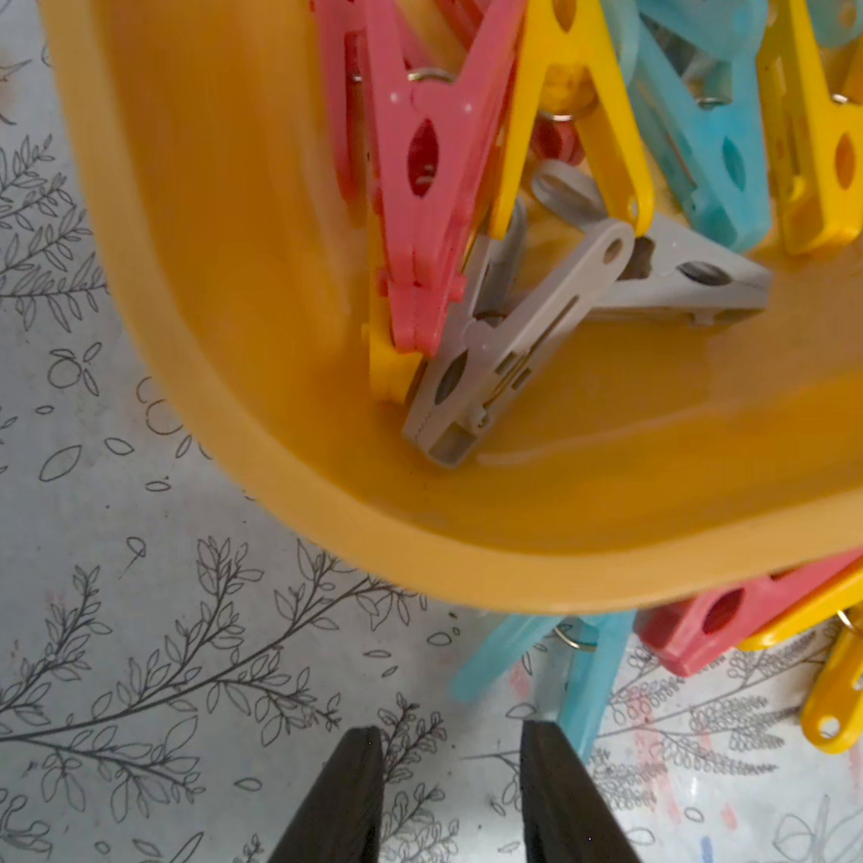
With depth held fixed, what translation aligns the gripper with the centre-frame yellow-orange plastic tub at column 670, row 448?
right: 0.049 meters, up: 0.039 meters

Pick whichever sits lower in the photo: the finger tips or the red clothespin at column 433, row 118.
the finger tips

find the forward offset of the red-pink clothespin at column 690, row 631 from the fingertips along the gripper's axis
0.014 meters

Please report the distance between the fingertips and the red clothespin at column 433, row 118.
0.107 meters

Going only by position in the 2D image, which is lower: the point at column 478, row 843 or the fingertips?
the point at column 478, row 843

